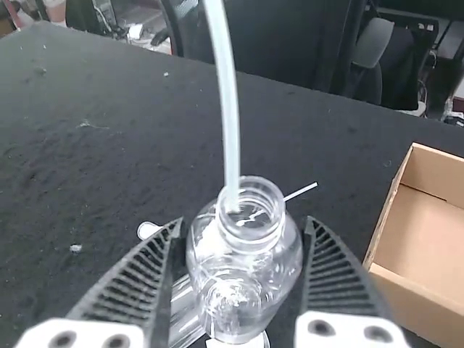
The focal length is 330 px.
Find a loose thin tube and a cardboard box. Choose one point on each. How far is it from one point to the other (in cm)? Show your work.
Loose thin tube: at (299, 191), depth ≈ 33.3 cm
Cardboard box: at (424, 232), depth ≈ 29.6 cm
Gap across the image ≈ 10.9 cm
Depth gap = 33.3 − 29.6 = 3.7 cm
Distance = √(gap across the image² + depth gap²) = √(10.9² + 3.7²) = 11.5 cm
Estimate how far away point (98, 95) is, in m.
0.46
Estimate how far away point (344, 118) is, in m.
0.41
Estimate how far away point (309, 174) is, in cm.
34.8
